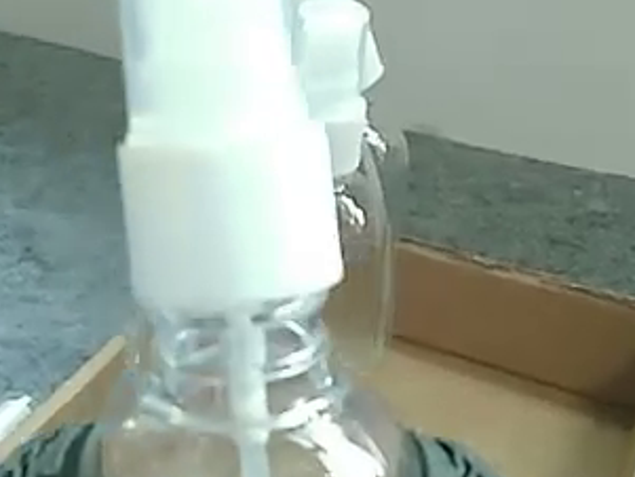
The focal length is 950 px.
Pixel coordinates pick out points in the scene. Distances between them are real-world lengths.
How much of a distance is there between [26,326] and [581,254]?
0.227 meters

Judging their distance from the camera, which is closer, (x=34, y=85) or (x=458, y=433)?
(x=458, y=433)

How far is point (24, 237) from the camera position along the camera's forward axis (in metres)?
0.398

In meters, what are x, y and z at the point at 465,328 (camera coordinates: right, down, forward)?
(0.051, 0.031, 0.333)

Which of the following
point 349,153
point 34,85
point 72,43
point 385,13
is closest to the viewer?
point 349,153

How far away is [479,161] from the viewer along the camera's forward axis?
0.472m

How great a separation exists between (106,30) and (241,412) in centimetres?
50.1

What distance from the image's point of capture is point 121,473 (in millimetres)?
101

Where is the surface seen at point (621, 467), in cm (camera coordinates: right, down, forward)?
(9.4, 7.1, 29.6)

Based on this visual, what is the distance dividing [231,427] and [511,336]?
0.243 metres

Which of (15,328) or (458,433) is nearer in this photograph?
(458,433)

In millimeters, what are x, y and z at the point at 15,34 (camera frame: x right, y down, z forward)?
(-189, -127, 594)

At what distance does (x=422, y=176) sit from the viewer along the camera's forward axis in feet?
1.500

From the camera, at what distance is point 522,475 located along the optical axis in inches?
11.56

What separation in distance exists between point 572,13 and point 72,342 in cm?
26.4

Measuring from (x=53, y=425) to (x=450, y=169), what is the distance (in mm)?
266

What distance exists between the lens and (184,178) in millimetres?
90

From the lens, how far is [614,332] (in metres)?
0.309

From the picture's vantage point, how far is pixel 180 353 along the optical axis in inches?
3.76

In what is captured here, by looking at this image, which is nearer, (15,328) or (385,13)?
(15,328)

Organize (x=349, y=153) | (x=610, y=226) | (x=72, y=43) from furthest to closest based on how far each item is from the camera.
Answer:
(x=72, y=43), (x=610, y=226), (x=349, y=153)

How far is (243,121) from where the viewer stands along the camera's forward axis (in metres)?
0.089
